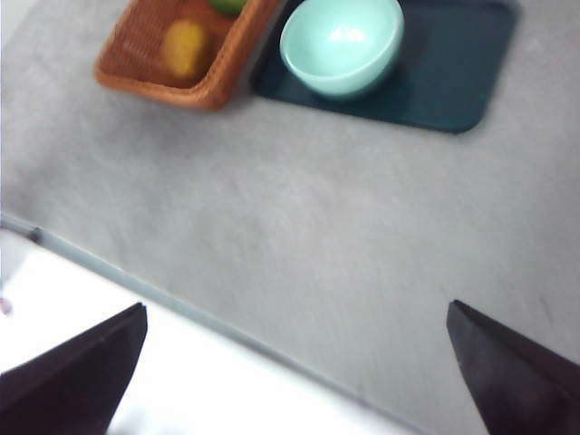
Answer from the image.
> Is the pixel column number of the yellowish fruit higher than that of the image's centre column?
no
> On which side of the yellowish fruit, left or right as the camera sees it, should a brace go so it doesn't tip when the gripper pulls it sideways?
right
